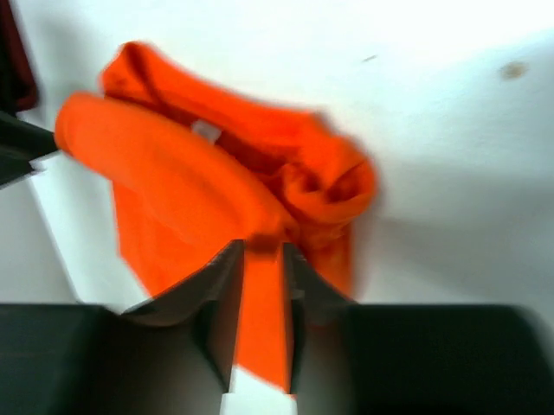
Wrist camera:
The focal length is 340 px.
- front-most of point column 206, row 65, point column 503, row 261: point column 503, row 261
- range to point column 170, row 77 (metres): 0.239
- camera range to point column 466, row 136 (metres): 0.137
